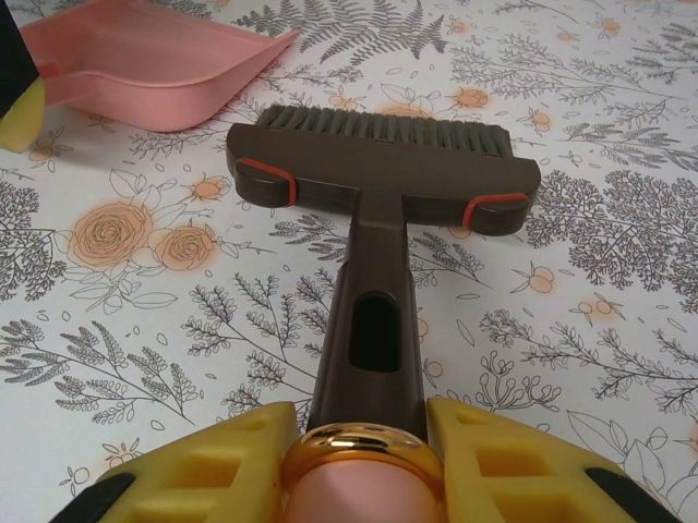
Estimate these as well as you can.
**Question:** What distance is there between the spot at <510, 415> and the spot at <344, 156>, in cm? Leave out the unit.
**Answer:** 13

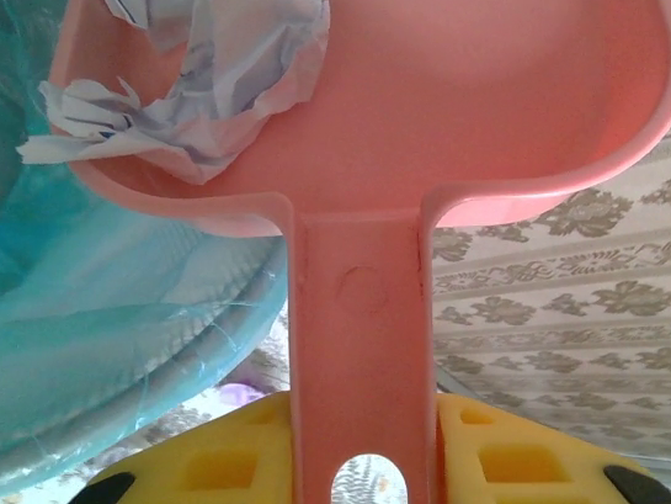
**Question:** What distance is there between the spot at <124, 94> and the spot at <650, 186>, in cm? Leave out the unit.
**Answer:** 34

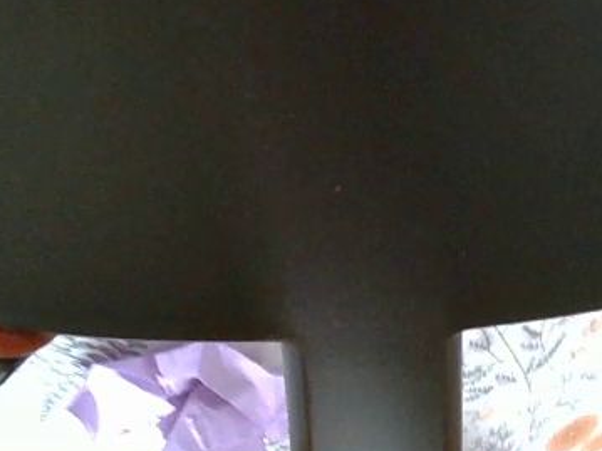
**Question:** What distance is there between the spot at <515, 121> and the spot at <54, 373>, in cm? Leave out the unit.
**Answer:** 17

